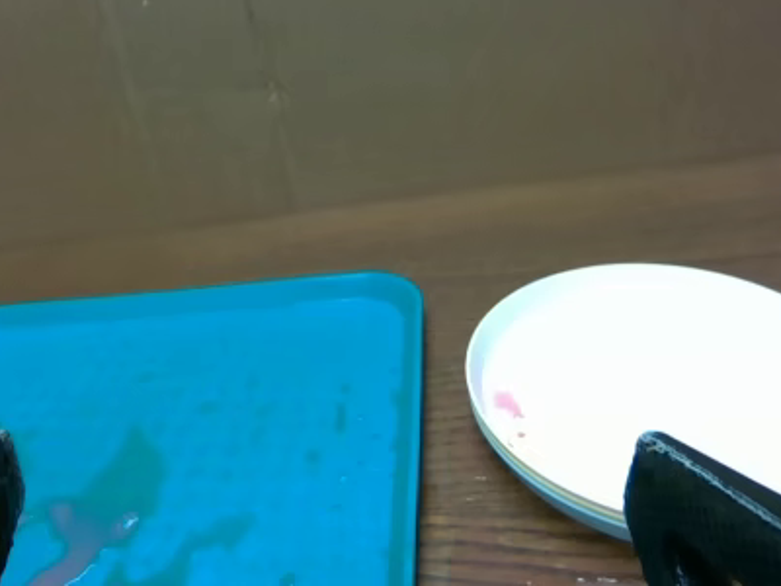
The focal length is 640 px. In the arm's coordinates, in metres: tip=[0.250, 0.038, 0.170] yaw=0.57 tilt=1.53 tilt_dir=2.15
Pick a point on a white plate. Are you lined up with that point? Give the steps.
White plate: pixel (623, 350)
Spot straight below the gripper: below the image
Gap right in the image ≈ 0.138 m
Gap up in the image ≈ 0.221 m
Image right, in the arm's axes = (cos(yaw), sin(yaw)) = (cos(0.57), sin(0.57)) = (0.842, 0.540)
Image up, in the arm's axes = (-sin(yaw), cos(yaw)) = (-0.540, 0.842)
Move = gap right × image right + gap up × image up = 0.138 × (0.842, 0.540) + 0.221 × (-0.540, 0.842) = (-0.003, 0.261) m
New position = tip + move = (0.250, 0.038) + (-0.003, 0.261) = (0.247, 0.299) m
Length of the move = √((-0.003)² + 0.261²) = 0.261 m
Lined up (within 0.02 m)? 0.261 ≥ 0.02, so no
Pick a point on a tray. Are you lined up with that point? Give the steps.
Tray: pixel (205, 409)
Spot straight below the gripper: below the image
Gap right in the image ≈ -0.110 m
Gap up in the image ≈ 0.232 m
Image right, in the arm's axes = (cos(yaw), sin(yaw)) = (cos(0.57), sin(0.57)) = (0.842, 0.540)
Image up, in the arm's axes = (-sin(yaw), cos(yaw)) = (-0.540, 0.842)
Move = gap right × image right + gap up × image up = -0.110 × (0.842, 0.540) + 0.232 × (-0.540, 0.842) = (-0.218, 0.136) m
New position = tip + move = (0.250, 0.038) + (-0.218, 0.136) = (0.032, 0.174) m
Length of the move = √((-0.218)² + 0.136²) = 0.257 m
Lined up (within 0.02 m)? 0.257 ≥ 0.02, so no
